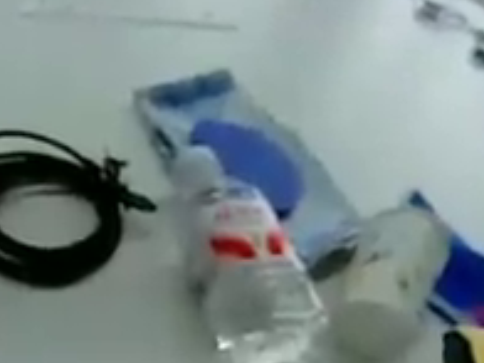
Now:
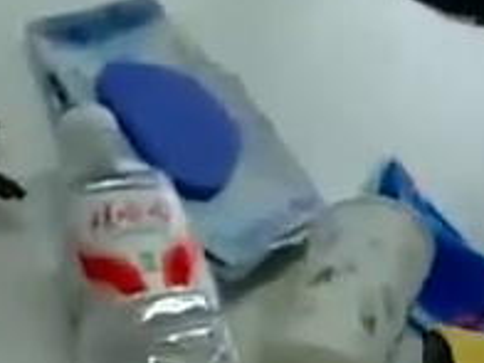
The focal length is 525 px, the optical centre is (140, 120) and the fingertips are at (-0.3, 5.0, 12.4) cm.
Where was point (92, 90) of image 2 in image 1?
[188, 141]
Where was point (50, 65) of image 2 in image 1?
[156, 122]
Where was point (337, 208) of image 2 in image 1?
[377, 218]
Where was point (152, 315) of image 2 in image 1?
[265, 275]
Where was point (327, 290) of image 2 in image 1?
[372, 269]
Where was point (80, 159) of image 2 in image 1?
[195, 182]
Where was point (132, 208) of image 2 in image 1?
[241, 209]
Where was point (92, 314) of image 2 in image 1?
[219, 280]
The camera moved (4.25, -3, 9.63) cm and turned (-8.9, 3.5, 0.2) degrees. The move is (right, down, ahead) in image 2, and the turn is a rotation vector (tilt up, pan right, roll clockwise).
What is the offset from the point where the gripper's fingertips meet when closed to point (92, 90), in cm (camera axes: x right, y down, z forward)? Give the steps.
Same point in image 1: (188, 141)
Lens distortion: small
Corrected for the turn = (188, 141) rotated by (8.9, -3.5, -0.2) degrees = (156, 59)
Disparity in x = 156 - 92 = 64 px
Pixels from centre = 156 - 140 = 16 px
Depth = (focal length × move right - pixels from centre × move ahead) / disparity = (525 × 4.25 - 16 × 9.63) / 64 = (2231.25 - 154.08) / 64 = 2077.17 / 64 = 32.5 cm
Right of the camera = (x - centre x) × depth / focal length = (92 - 140) × 32.5 / 525 = -3.0 cm
Down from the camera = (y - centre y) × depth / focal length = (90 - 120) × 32.5 / 525 = -1.9 cm
Offset = (right, down, depth) - fingertips = (-3.0, -1.9, 32.5) - (-0.3, 5.0, 12.4) = (-2.7, -6.9, 20.1) cm
Between the fingers? no
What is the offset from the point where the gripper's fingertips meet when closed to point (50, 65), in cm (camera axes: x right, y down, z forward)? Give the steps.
Same point in image 1: (156, 122)
Lens distortion: small
Corrected for the turn = (156, 122) rotated by (8.9, -3.5, -0.2) degrees = (124, 40)
Disparity in x = 124 - 50 = 74 px
Pixels from centre = 124 - 140 = -16 px
Depth = (focal length × move right - pixels from centre × move ahead) / disparity = (525 × 4.25 - (-16) × 9.63) / 74 = (2231.25 - (-154.08)) / 74 = 2385.33 / 74 = 32.2 cm
Right of the camera = (x - centre x) × depth / focal length = (50 - 140) × 32.2 / 525 = -5.5 cm
Down from the camera = (y - centre y) × depth / focal length = (65 - 120) × 32.2 / 525 = -3.4 cm
Offset = (right, down, depth) - fingertips = (-5.5, -3.4, 32.2) - (-0.3, 5.0, 12.4) = (-5.2, -8.4, 19.8) cm
Between the fingers? no
